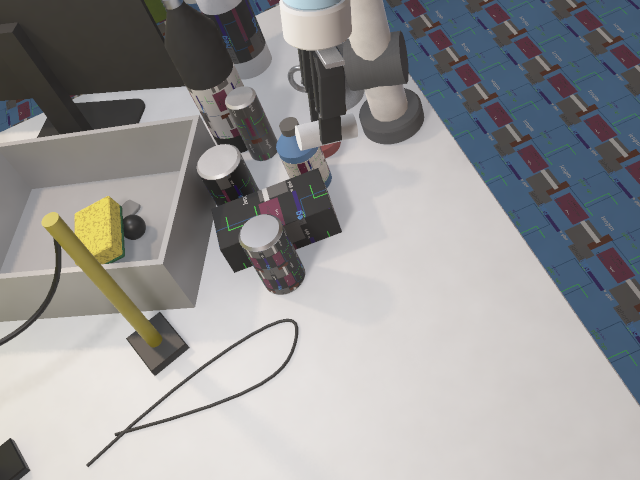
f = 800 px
<question>How far off is the sponge at x=102, y=230 from whoever took this picture?</question>
<answer>roughly 1.28 m</answer>
<question>From the monitor at x=81, y=59, how far is the sponge at x=102, y=230?</question>
<answer>roughly 0.32 m</answer>
<question>Need the farther of the bottle at x=203, y=68 and pixel x=391, y=6 from the camera.</question>
<answer>pixel x=391, y=6</answer>
<question>What is the Euclidean distance between the box at x=285, y=202 and the bottle at x=203, y=68?</question>
<answer>roughly 0.25 m</answer>
<question>Give the 3D distance separating pixel x=412, y=395 and pixel x=254, y=251.</question>
<answer>roughly 0.29 m</answer>
